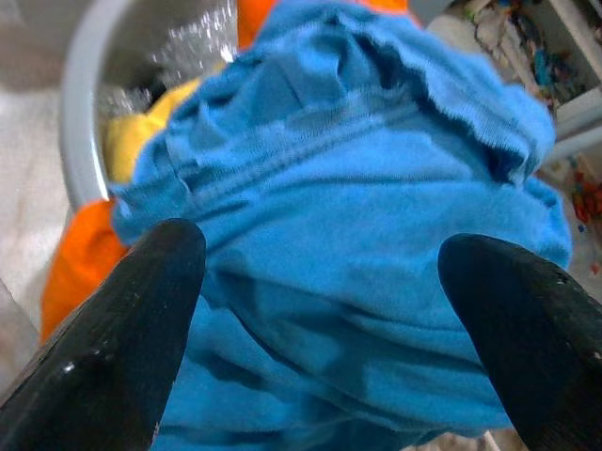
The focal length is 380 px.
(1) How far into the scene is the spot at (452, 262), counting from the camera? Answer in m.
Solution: 0.101
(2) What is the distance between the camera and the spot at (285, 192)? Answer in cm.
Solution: 14.7
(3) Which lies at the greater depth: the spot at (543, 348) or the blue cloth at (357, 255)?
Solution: blue cloth at (357, 255)
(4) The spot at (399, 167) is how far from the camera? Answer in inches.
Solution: 6.1
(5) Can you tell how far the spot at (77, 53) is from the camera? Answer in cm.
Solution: 18.2
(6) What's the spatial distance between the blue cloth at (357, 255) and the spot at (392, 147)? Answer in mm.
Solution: 49
